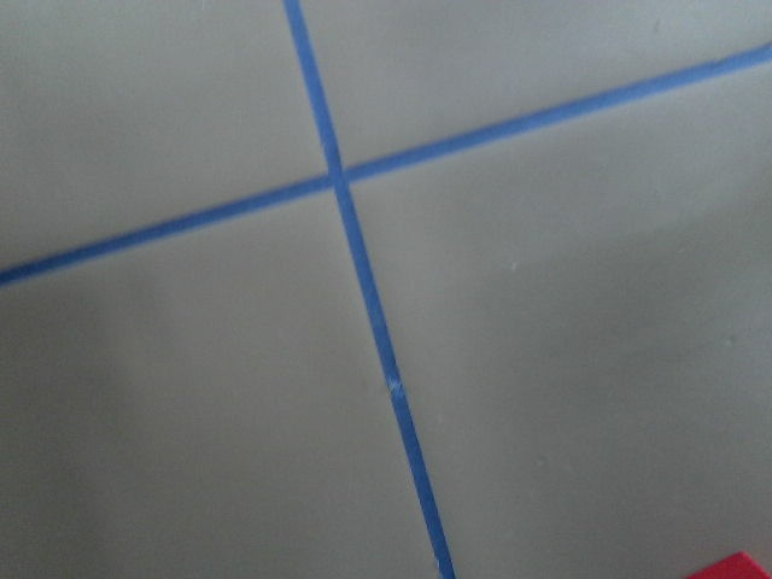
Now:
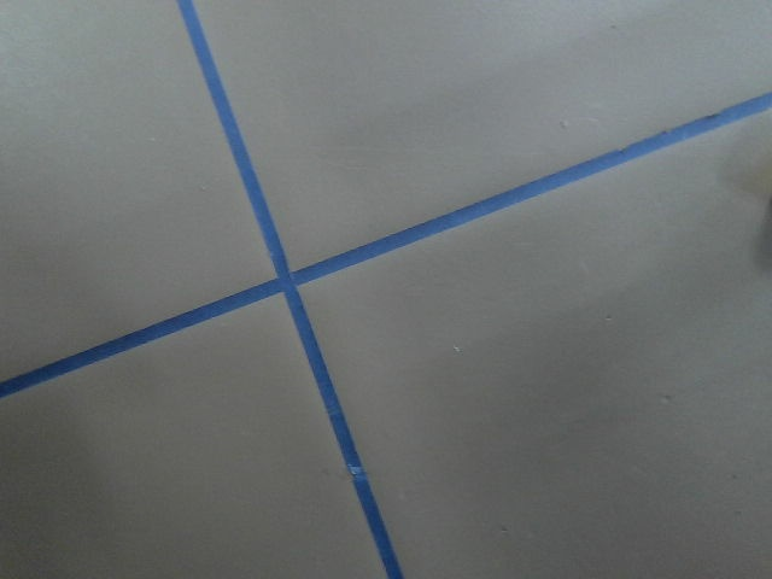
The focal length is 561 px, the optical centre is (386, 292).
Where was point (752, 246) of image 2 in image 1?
out of view
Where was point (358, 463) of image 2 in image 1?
[398, 379]
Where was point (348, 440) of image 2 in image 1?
[389, 353]
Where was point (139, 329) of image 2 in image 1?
[176, 218]
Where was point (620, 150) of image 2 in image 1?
[716, 63]
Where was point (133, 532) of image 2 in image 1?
[158, 429]
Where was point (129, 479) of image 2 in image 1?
[157, 374]
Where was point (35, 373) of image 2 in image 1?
[63, 256]
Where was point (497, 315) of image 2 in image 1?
[561, 234]
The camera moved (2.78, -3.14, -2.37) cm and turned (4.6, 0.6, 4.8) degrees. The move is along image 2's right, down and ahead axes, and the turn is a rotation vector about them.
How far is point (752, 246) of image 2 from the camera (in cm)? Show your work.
In image 1: out of view, so can't triangulate
Estimated depth: about 36.3 cm
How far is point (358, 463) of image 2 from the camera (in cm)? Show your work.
In image 1: (398, 379)
Lens distortion: small
Without the rotation = (398, 379) rotated by (-4.6, -0.6, -4.8) degrees = (402, 425)
Parallax in x = 402 - 358 = 44 px
Pixels from centre = 402 - 386 = 16 px
Depth = (focal length * move right - pixels from centre * move ahead) / parallax = (561 * 2.78 - 16 * (-2.37)) / 44 = (1559.58 - (-37.92)) / 44 = 1597.5 / 44 = 36.3 cm
